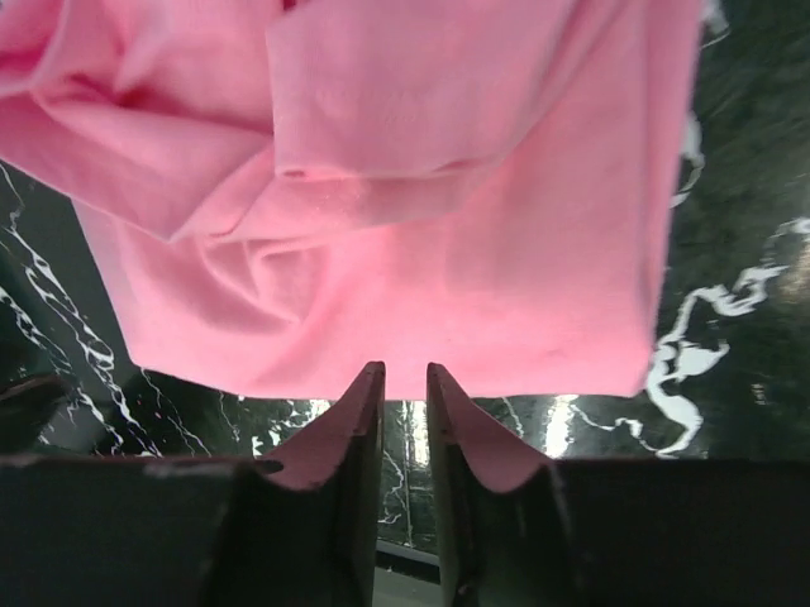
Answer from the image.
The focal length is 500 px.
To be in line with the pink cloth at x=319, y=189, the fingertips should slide 0.02 m left.
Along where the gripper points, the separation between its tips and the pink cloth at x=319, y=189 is 0.03 m.
